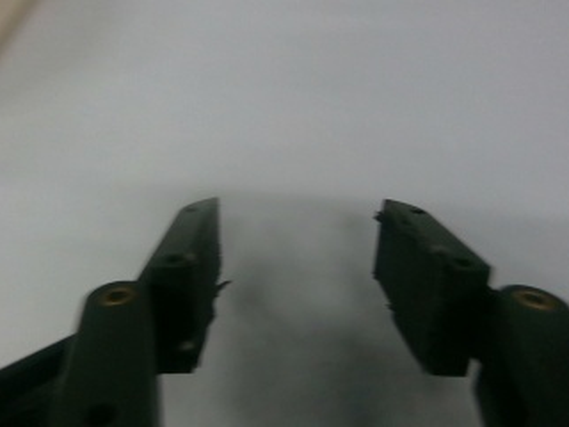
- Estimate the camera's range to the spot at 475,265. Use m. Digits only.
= 0.072
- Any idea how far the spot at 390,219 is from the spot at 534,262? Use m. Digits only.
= 0.073
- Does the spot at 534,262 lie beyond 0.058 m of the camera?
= Yes
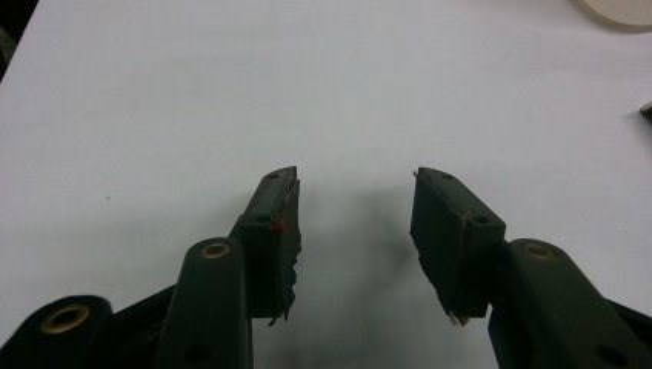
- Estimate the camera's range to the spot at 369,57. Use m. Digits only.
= 0.162
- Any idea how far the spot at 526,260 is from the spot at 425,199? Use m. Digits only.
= 0.032
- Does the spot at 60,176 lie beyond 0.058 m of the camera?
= Yes
